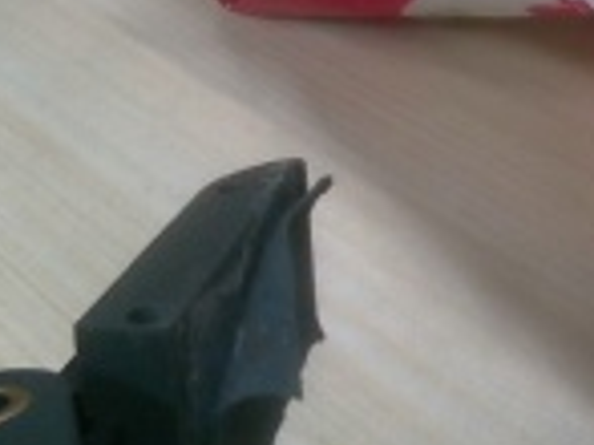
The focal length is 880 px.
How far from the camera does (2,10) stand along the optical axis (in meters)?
0.221

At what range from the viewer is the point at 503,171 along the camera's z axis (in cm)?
16.7

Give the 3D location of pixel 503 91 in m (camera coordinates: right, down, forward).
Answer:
(0.042, -0.027, 0.177)

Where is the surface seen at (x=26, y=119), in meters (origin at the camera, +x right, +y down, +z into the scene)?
(-0.055, -0.022, 0.201)

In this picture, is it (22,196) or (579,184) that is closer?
(579,184)

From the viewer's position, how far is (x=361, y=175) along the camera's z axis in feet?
0.570

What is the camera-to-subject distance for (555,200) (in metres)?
0.161

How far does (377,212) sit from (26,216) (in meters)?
0.068

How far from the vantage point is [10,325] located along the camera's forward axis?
17.3 cm

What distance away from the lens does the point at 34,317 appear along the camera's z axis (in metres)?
0.173

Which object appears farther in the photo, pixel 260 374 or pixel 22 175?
pixel 22 175

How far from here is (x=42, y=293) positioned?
0.176 meters

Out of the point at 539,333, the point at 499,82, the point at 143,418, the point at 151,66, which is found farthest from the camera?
the point at 151,66

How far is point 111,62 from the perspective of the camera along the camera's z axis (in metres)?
0.205

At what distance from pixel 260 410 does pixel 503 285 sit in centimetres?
7.9

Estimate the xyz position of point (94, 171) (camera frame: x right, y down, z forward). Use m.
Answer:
(-0.039, -0.011, 0.189)

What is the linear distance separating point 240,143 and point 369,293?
0.148ft

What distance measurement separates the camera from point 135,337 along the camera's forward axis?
7.0 cm

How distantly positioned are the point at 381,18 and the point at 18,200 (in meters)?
0.082

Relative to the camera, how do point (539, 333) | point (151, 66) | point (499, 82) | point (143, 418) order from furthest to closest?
point (151, 66)
point (499, 82)
point (539, 333)
point (143, 418)

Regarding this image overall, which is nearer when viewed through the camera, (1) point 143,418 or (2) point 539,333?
(1) point 143,418

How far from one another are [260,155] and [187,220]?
9.5cm
